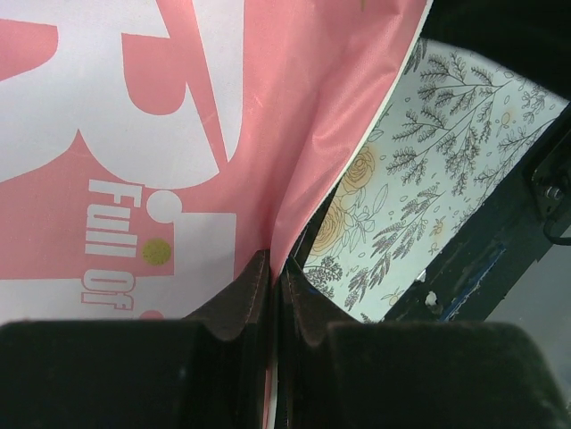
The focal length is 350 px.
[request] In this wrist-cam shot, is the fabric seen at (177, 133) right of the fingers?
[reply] nope
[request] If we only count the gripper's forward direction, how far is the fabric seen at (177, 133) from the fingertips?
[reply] 25 mm more.
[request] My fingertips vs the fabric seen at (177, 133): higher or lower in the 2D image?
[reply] The fingertips are lower in the 2D image.
